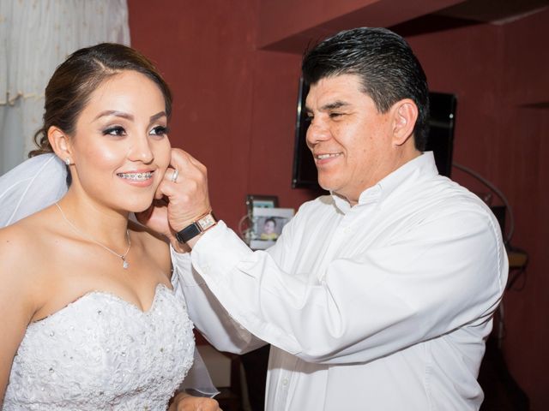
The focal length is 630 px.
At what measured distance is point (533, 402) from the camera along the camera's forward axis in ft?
15.6

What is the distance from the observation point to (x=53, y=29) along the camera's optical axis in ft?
11.2

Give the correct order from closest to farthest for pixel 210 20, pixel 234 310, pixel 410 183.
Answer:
pixel 234 310
pixel 410 183
pixel 210 20

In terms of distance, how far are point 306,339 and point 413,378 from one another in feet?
1.03

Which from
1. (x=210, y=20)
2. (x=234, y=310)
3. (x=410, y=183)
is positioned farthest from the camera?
(x=210, y=20)

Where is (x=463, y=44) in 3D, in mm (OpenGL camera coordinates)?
(1449, 1232, -4789)

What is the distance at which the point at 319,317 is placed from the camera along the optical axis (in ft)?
4.81

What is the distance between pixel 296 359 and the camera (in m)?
1.73

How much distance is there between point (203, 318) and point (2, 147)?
2.08 m

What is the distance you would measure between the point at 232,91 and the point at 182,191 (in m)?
2.60

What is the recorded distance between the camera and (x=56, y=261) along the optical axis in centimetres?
154

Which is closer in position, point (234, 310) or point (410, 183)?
point (234, 310)

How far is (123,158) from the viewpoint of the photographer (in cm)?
156

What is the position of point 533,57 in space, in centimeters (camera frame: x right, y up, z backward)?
(191, 109, -460)

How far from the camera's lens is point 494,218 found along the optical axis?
1.63 metres

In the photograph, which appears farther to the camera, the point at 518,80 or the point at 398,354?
the point at 518,80

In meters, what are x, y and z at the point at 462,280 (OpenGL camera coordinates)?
(0.45, -0.18, -1.50)

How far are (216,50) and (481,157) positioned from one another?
2.27 metres

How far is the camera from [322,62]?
1.79 m

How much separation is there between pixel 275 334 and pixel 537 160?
3889mm

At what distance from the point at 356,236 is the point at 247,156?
2481 millimetres

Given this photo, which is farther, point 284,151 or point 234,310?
point 284,151

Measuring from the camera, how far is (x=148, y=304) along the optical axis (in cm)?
173
